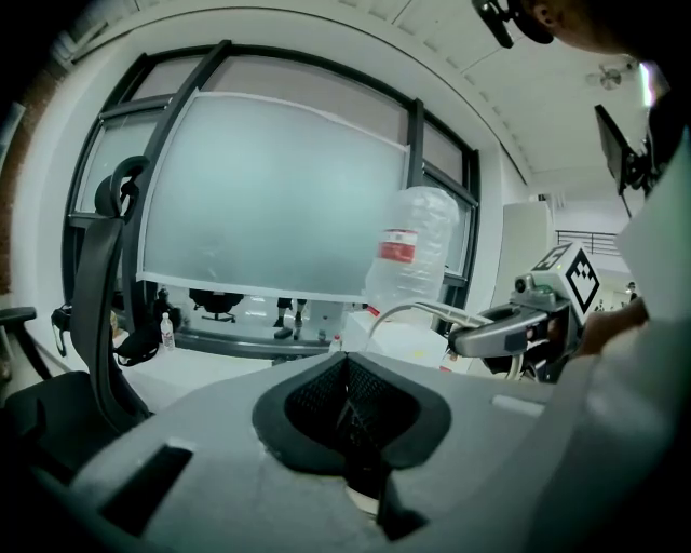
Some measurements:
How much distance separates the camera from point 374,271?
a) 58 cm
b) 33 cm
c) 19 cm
a

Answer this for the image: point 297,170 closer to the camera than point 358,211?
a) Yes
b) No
a

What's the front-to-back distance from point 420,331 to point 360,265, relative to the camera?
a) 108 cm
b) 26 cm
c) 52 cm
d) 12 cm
c

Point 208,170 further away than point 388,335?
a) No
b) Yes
b

